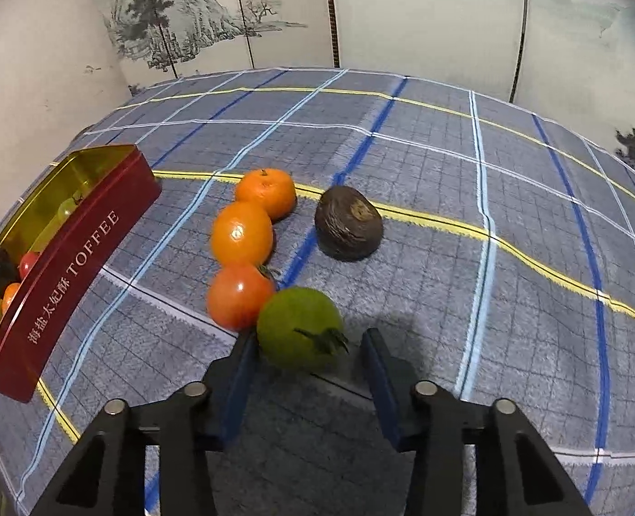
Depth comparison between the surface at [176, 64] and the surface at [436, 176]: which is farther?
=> the surface at [176, 64]
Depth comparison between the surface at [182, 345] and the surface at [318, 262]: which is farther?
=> the surface at [318, 262]
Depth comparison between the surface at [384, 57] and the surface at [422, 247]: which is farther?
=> the surface at [384, 57]
